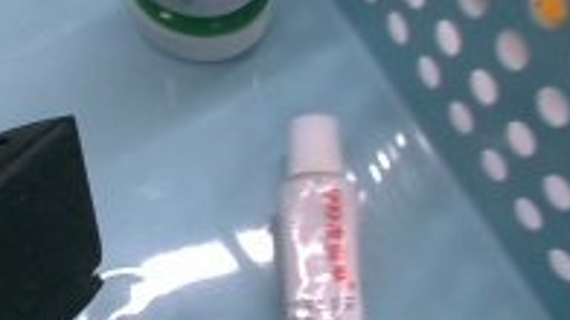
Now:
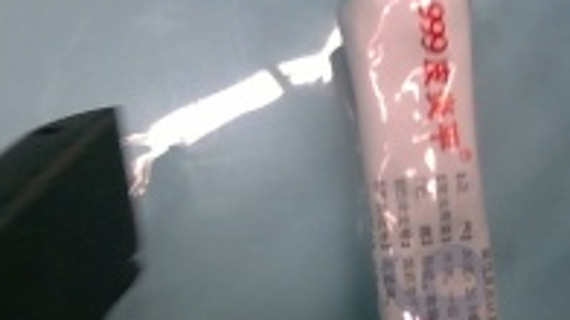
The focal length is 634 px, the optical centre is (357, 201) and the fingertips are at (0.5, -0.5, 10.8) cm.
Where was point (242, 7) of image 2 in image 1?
[210, 188]
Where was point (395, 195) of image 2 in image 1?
[303, 311]
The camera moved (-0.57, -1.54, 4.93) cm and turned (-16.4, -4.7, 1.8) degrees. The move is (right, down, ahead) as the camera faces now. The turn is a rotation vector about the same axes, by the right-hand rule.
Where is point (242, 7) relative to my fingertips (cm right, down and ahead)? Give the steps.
In image 1: (210, 188)
Lens distortion: small
With the camera's turn undone = (210, 188) rotated by (16.4, 4.7, -1.8) degrees = (255, 6)
Disparity in x = 255 - 242 = 13 px
Pixels from centre = 255 - 357 = -102 px
Depth = (focal length * move right - pixels from centre * move ahead) / disparity = (634 * (-0.57) - (-102) * 4.93) / 13 = (-361.38 - (-502.86)) / 13 = 141.48 / 13 = 10.9 cm
Right of the camera = (x - centre x) * depth / focal length = (242 - 357) * 10.9 / 634 = -2.0 cm
Down from the camera = (y - centre y) * depth / focal length = (7 - 201) * 10.9 / 634 = -3.3 cm
Offset = (right, down, depth) - fingertips = (-2.0, -3.3, 10.9) - (0.5, -0.5, 10.8) = (-2.5, -2.8, 0.1) cm
Would the fingertips close on that exact spot? no
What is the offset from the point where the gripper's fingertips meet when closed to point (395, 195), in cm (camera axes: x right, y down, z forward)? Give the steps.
In image 1: (303, 311)
Lens distortion: small
With the camera's turn undone = (303, 311) rotated by (16.4, 4.7, -1.8) degrees = (356, 129)
Disparity in y = 129 - 195 = -66 px
Pixels from centre = 129 - 201 = -72 px
Depth = (focal length * move down - pixels from centre * move ahead) / disparity = (634 * (-1.54) - (-72) * 4.93) / (-66) = (-976.36 - (-354.96)) / (-66) = -621.4 / (-66) = 9.4 cm
Right of the camera = (x - centre x) * depth / focal length = (395 - 357) * 9.4 / 634 = 0.6 cm
Down from the camera = (y - centre y) * depth / focal length = (195 - 201) * 9.4 / 634 = -0.1 cm
Offset = (right, down, depth) - fingertips = (0.6, -0.1, 9.4) - (0.5, -0.5, 10.8) = (0.1, 0.4, -1.4) cm
Would the fingertips close on that exact spot? yes
